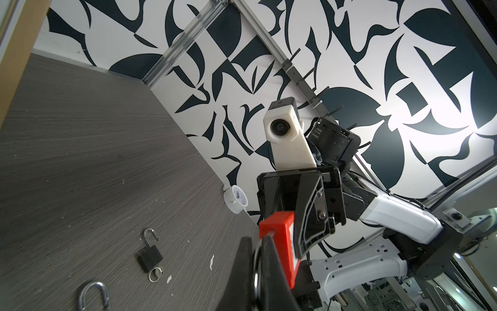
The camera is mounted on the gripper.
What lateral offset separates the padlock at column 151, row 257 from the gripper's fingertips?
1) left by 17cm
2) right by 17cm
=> 1) left by 17cm
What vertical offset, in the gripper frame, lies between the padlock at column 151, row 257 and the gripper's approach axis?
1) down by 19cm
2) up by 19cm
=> 1) down by 19cm
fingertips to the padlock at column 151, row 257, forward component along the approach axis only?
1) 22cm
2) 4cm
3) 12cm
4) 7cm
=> 3) 12cm
